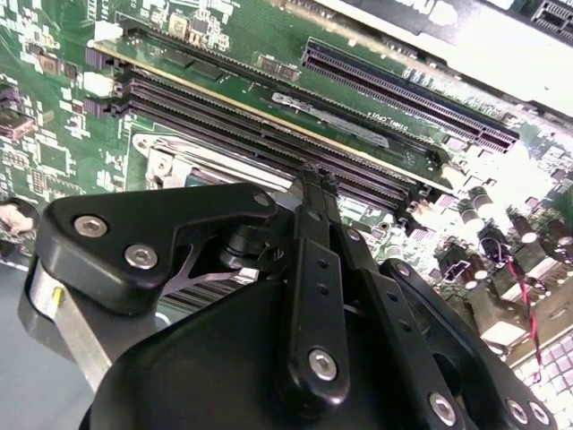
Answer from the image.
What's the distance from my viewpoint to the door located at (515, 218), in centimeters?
I can't find the door in this picture.
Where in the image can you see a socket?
(166, 167)
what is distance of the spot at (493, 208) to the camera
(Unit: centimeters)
Roughly 15.8 cm from the viewpoint.
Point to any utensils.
I can't tell, because I don't see any utensils.
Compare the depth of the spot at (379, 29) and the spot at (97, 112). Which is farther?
The spot at (97, 112) is further.
